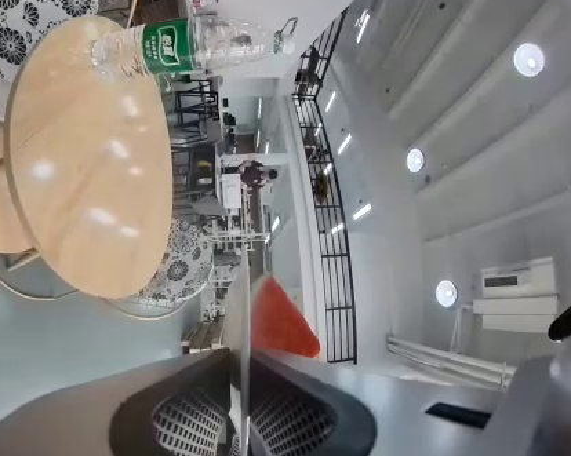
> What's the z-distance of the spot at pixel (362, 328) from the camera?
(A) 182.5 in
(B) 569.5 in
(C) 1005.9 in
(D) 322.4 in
A
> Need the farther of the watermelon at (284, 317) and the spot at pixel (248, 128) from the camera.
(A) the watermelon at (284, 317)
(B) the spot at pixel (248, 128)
B
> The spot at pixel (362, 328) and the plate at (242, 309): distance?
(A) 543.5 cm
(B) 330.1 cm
A
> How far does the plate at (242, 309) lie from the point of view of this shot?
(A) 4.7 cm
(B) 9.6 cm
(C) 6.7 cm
B
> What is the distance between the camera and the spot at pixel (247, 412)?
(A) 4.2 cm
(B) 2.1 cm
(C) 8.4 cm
C
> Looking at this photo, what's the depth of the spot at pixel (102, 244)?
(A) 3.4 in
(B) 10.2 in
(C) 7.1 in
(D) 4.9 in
B
